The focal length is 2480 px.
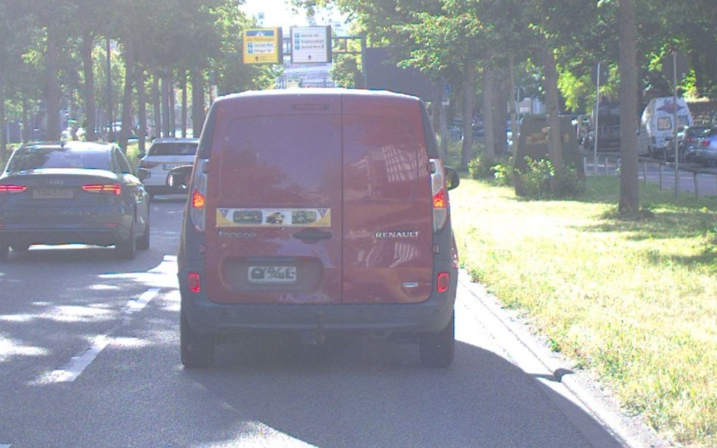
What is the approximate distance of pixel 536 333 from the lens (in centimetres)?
1819

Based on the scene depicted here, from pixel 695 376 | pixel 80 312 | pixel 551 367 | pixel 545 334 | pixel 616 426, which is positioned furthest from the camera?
pixel 80 312

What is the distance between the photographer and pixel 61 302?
842 inches

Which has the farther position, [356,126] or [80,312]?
[80,312]

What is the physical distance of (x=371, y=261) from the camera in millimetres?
14663

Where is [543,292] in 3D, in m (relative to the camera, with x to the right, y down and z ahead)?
(1.58, 0.58, 21.06)

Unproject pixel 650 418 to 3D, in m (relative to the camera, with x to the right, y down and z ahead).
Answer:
(1.50, 0.99, 12.77)

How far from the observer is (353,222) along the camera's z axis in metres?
14.6

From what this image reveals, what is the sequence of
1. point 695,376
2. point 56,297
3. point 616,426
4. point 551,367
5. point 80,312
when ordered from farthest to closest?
1. point 56,297
2. point 80,312
3. point 551,367
4. point 695,376
5. point 616,426

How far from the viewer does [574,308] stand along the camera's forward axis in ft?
62.0

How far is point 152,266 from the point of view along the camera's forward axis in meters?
27.2

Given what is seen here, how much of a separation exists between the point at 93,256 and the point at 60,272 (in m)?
3.06

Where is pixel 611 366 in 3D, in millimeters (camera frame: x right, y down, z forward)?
(1542, 865, 15135)

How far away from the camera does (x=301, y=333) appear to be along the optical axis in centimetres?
1463

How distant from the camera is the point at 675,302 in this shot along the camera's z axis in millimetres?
20014

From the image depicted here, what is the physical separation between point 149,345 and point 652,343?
364 cm

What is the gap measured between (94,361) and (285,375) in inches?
62.1

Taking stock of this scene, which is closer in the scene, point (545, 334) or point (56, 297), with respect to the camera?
point (545, 334)

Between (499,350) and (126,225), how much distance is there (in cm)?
1140

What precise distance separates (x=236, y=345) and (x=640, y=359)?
245cm

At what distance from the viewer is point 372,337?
1467 cm

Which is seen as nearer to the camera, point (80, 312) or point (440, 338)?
point (440, 338)

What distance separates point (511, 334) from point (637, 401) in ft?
16.5
